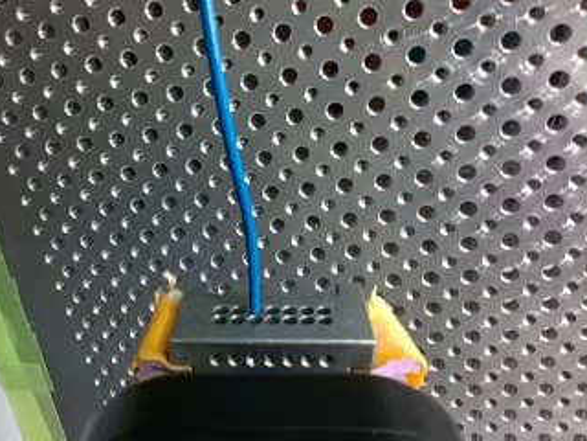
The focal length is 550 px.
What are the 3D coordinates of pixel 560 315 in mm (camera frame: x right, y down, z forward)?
(145, 52, 309)

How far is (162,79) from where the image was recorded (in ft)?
0.93

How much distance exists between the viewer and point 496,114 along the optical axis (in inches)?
10.54

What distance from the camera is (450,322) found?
12.79 inches

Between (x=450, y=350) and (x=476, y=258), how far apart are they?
65mm

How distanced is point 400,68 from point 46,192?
211 millimetres

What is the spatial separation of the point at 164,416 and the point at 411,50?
0.744ft

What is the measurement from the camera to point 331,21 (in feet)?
0.86

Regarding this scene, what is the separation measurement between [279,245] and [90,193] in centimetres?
11.4

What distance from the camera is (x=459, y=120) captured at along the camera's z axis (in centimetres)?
27.1

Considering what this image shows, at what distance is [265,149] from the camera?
291 millimetres

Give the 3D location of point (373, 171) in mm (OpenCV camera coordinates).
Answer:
(41, -25, 288)

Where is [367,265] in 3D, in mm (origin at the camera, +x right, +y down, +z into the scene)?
(42, 25, 314)

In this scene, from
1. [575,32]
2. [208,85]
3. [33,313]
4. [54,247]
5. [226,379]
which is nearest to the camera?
[226,379]

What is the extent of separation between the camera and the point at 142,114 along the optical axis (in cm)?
29.2

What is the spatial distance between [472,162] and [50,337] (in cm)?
29.4

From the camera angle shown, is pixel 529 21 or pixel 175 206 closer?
pixel 529 21

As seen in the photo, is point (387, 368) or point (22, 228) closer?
point (387, 368)

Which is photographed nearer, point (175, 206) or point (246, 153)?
point (246, 153)

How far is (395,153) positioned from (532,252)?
0.300 feet

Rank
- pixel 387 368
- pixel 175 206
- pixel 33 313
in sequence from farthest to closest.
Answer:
pixel 33 313 > pixel 175 206 > pixel 387 368

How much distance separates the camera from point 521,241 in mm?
293

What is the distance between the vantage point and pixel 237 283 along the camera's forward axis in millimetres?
331
